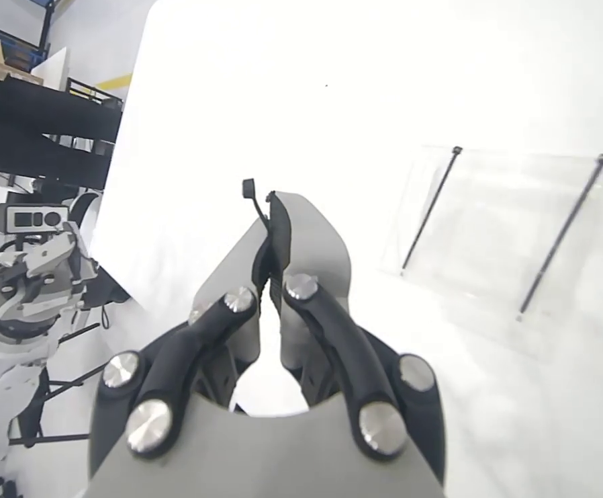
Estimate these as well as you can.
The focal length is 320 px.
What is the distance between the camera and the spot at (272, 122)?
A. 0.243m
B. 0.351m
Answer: B.
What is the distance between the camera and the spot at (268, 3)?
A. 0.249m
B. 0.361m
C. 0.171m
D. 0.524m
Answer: B.
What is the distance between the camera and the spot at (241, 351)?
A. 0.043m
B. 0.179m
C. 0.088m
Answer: C.
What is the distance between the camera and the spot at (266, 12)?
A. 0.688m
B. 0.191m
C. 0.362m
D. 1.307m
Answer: C.
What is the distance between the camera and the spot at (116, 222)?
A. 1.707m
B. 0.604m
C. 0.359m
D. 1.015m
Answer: B.
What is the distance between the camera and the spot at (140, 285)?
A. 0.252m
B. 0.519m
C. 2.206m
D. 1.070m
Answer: B.
